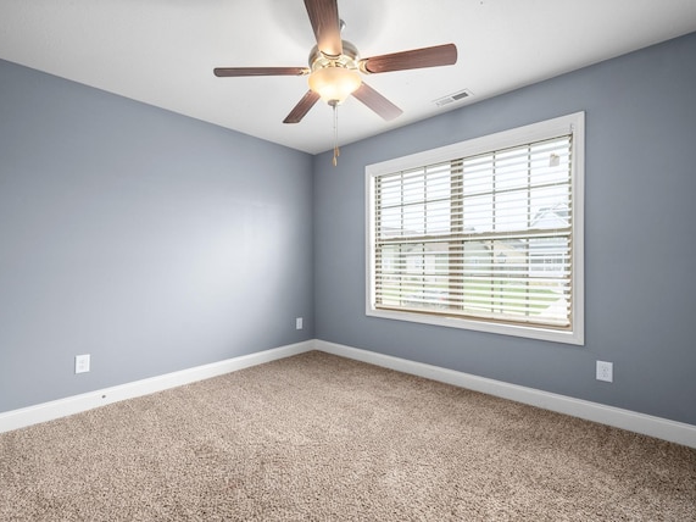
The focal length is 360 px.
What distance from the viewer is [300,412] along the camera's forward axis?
103 inches

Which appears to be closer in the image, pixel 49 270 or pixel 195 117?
pixel 49 270

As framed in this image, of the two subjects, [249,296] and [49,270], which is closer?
[49,270]

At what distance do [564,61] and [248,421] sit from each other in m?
3.22

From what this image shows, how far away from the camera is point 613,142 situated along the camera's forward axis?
2436 mm

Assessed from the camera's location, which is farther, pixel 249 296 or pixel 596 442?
pixel 249 296

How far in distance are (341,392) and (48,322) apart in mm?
2213

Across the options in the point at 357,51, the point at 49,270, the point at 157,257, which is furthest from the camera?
the point at 157,257

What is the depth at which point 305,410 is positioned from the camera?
105 inches

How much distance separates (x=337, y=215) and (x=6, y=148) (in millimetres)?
2811

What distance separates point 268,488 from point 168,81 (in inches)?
107

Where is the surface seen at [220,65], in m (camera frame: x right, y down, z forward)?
(-0.86, -1.31, 2.41)

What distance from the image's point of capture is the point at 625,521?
1573mm

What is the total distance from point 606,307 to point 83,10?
3561 millimetres

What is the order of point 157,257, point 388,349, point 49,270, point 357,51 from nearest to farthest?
1. point 357,51
2. point 49,270
3. point 157,257
4. point 388,349

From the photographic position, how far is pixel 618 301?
2423 millimetres

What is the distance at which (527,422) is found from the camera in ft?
8.14

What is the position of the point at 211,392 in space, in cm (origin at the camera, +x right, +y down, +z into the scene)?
(-115, 110, 301)

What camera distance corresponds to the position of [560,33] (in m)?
2.15

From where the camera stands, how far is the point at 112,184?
9.12 feet

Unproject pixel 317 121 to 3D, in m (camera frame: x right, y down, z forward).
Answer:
(-0.29, -1.30, 3.37)

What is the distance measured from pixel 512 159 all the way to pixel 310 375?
258cm

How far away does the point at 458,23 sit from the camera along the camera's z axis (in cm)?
205
